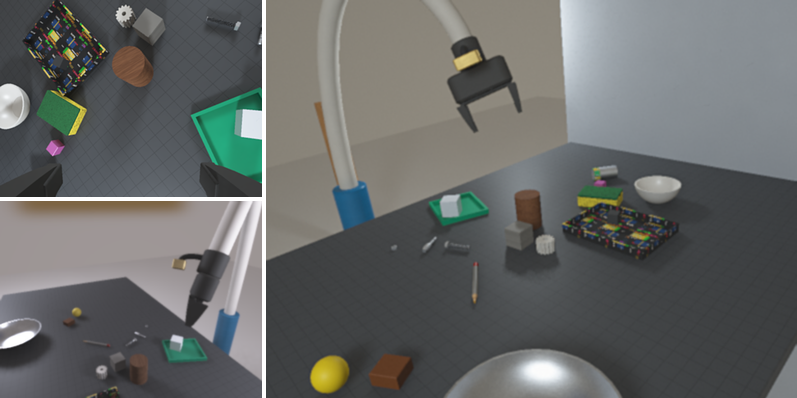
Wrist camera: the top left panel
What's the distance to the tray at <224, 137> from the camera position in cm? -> The depth is 28 cm.
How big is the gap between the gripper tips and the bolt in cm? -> Estimated at 29 cm.
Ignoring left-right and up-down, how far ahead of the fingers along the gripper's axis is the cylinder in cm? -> Something like 16 cm.
